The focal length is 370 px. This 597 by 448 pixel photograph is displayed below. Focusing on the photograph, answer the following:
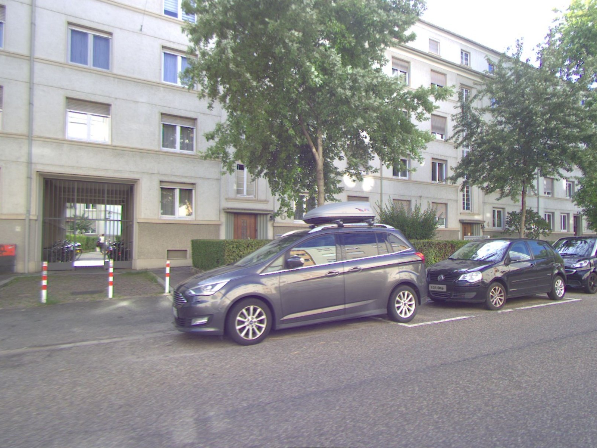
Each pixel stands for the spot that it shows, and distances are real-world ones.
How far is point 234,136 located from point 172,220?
8.90 m

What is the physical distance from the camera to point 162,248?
55.6 ft

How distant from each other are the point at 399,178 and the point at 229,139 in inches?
656

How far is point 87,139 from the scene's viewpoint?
15646 millimetres

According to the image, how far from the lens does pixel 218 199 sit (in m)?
18.3

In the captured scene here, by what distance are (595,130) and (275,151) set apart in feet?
40.1

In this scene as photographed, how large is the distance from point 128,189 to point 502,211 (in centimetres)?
2698

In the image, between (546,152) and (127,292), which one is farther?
(546,152)

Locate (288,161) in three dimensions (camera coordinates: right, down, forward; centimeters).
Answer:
(-38, -228, 1400)

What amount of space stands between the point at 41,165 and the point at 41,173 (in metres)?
0.46

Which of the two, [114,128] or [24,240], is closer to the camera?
[24,240]

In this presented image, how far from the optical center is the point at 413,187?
24.4 m

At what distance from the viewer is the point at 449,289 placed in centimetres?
738

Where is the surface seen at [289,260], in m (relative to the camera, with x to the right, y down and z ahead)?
(-0.12, 0.51, 5.37)

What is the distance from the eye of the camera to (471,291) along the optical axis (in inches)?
280

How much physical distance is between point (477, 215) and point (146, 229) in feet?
76.3

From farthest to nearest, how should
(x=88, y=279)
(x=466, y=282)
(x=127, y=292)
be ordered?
(x=88, y=279), (x=127, y=292), (x=466, y=282)

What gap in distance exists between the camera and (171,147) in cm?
1748

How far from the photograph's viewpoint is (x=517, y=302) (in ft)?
25.1

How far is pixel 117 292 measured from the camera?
9.66 m

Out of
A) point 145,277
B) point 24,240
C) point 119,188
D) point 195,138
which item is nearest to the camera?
point 145,277

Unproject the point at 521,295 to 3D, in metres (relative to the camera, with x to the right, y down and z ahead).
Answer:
(5.53, 1.70, 8.84)
